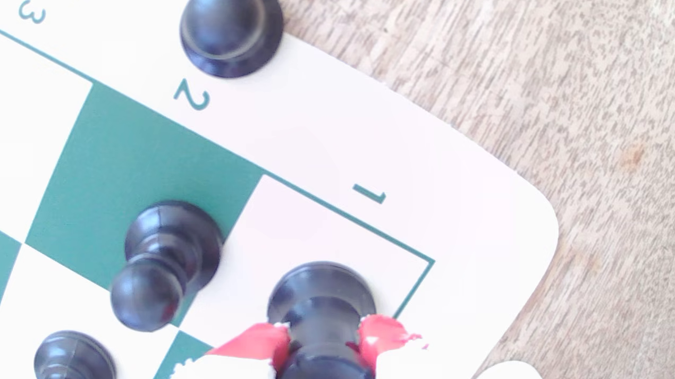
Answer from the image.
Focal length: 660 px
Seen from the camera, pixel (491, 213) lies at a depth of 0.125 m.
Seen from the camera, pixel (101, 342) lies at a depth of 0.127 m.
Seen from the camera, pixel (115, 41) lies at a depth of 0.114 m.
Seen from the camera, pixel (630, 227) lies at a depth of 0.129 m.
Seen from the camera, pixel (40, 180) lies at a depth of 0.118 m.
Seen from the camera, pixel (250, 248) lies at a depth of 0.124 m.
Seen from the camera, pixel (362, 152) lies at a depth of 0.121 m.
